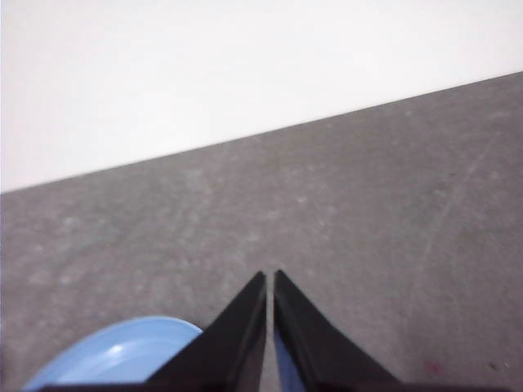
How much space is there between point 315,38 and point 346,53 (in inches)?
2.35

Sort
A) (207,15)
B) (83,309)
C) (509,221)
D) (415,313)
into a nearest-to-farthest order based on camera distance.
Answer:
(415,313) < (509,221) < (83,309) < (207,15)

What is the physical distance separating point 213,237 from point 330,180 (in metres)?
0.180

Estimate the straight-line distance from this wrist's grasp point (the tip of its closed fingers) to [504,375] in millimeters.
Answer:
225

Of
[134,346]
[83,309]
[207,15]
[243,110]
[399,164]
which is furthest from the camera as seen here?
[243,110]

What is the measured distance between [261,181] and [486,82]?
17.46 inches

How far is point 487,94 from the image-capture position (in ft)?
2.006

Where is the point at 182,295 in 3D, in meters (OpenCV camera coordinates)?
(-0.093, 0.109, 0.400)

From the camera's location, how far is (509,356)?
0.259 metres

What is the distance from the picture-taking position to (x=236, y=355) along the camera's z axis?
75mm

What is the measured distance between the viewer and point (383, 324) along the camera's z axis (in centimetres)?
30.9

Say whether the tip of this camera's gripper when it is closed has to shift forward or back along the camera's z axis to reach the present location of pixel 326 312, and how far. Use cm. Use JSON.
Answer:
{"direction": "forward", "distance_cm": 20.9}

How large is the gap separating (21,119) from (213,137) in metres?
0.383

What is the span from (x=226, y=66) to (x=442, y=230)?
0.465m

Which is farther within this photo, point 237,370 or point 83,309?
point 83,309

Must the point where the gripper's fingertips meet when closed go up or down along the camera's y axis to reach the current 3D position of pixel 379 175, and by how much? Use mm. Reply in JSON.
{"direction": "up", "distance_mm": 55}

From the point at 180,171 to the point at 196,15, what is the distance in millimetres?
268

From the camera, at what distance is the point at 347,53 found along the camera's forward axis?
2.108 feet

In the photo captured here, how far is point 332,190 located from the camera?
0.494 meters

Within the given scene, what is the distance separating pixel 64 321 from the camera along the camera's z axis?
0.413m

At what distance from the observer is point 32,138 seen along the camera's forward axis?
76.1cm

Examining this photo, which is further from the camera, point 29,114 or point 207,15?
point 29,114

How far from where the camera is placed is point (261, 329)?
0.337 ft

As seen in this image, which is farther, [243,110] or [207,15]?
[243,110]

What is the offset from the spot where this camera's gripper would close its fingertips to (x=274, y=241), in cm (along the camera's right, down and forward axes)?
(0.7, 2.6, 31.3)

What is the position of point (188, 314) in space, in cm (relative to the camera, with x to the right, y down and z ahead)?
(-8.1, 12.2, 37.5)

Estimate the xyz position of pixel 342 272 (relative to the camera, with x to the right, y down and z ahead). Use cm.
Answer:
(7.4, 7.7, 36.7)
